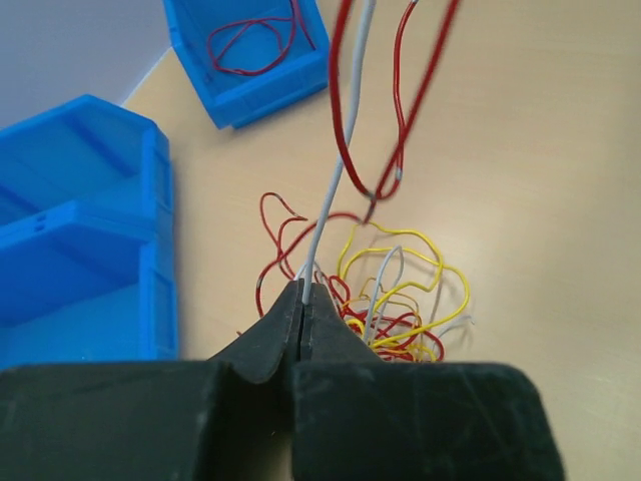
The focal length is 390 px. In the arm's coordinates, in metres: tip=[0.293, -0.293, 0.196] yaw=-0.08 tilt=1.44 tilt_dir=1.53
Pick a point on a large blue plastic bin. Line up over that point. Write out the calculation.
Large blue plastic bin: pixel (236, 100)
Where the gripper would land: (381, 385)
Error right in the picture: about -0.125 m
Error up in the picture: about 0.290 m
Picture right, in the arm's axes = (cos(yaw), sin(yaw)) = (cos(-0.08), sin(-0.08)) = (0.997, -0.080)
Picture up, in the arm's axes = (-sin(yaw), cos(yaw)) = (0.080, 0.997)
Move = error right * picture right + error up * picture up = -0.125 * (0.997, -0.080) + 0.290 * (0.080, 0.997) = (-0.101, 0.299) m
Target = tip + move = (0.293, -0.293) + (-0.101, 0.299) = (0.192, 0.006) m
Distance to move = sqrt((-0.101)^2 + 0.299^2) = 0.316 m
Lined up to begin with (within 0.02 m)? 0.316 >= 0.02, so no
